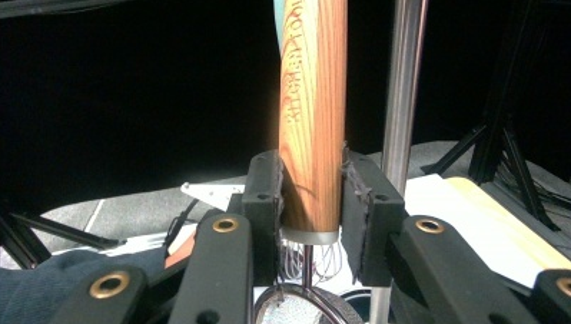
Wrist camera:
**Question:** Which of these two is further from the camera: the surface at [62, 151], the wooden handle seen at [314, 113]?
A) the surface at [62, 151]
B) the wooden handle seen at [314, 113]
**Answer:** A

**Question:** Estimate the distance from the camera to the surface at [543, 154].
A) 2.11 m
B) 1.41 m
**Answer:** B

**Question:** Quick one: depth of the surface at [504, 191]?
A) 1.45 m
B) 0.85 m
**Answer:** A

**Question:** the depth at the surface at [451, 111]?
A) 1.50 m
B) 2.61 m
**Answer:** A

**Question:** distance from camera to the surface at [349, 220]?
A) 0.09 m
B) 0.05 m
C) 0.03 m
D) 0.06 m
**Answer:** A

